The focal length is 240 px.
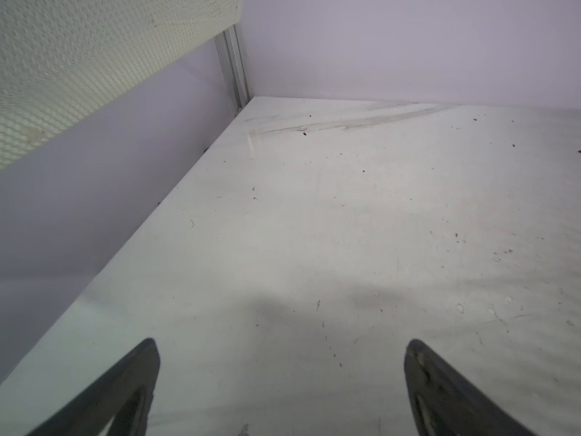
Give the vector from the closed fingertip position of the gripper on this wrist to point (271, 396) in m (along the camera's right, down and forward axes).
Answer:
(-0.009, 0.054, 0.058)

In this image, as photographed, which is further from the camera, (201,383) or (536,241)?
(536,241)

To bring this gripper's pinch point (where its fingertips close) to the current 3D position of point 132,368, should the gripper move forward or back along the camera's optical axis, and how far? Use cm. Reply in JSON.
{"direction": "back", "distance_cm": 1.7}

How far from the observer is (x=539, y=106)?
30.6 centimetres

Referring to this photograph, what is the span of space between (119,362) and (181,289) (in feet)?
0.449

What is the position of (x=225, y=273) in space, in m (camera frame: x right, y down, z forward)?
(-0.057, 0.045, 0.214)

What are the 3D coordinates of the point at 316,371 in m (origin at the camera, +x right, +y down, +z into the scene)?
(0.016, 0.092, 0.159)

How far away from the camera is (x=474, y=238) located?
0.199 metres

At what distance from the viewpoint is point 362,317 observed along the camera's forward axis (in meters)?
0.175

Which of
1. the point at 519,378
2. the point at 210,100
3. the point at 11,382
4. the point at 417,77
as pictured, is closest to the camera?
the point at 519,378

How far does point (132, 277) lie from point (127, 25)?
185 mm

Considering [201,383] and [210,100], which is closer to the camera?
[201,383]

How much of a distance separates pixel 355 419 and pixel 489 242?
157 mm

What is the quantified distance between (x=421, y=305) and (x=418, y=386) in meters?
0.097

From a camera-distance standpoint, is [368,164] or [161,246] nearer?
[161,246]

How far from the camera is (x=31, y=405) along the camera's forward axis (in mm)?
165

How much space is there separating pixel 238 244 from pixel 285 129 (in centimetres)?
19.2

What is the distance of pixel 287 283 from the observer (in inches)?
7.86

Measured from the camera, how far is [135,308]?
202 millimetres

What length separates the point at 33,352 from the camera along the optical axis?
0.620 ft

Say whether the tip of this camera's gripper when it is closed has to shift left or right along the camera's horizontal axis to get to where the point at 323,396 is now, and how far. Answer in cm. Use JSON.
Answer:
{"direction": "right", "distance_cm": 2.3}

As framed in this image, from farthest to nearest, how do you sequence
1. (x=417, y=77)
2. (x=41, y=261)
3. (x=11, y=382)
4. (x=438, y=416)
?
(x=417, y=77)
(x=41, y=261)
(x=11, y=382)
(x=438, y=416)

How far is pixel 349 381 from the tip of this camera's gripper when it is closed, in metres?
0.083

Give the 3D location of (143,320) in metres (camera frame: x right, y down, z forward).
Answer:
(-0.118, 0.077, 0.195)

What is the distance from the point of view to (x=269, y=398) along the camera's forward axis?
15.3 centimetres

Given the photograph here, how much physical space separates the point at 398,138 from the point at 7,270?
40.3 cm

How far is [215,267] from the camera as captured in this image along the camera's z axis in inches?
8.61
